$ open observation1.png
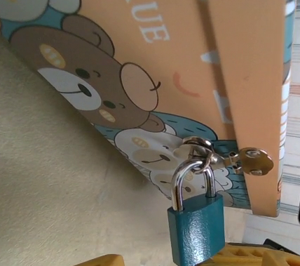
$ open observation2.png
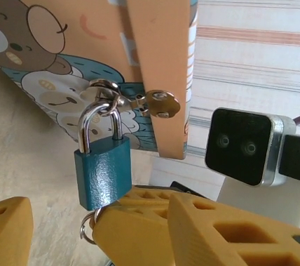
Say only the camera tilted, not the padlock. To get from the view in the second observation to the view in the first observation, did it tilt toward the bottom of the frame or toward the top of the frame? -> toward the top of the frame
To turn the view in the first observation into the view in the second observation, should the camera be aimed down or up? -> down
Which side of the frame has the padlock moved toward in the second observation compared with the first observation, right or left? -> left
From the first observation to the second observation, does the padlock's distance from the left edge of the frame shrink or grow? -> shrink
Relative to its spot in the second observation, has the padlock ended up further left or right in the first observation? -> right
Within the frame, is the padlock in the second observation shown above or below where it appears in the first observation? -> above
